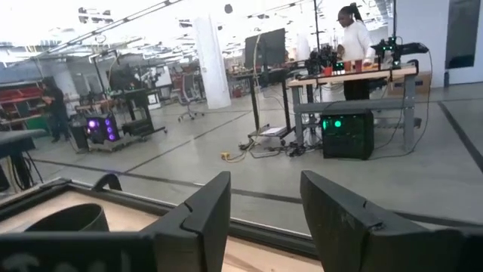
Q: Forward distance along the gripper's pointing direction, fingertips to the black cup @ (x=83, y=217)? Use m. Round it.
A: 0.14 meters
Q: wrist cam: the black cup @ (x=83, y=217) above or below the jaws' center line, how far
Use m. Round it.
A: down 0.13 meters
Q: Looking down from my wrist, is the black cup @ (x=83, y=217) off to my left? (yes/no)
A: yes
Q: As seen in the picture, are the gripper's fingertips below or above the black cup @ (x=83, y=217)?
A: above
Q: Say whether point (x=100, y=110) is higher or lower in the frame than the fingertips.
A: higher
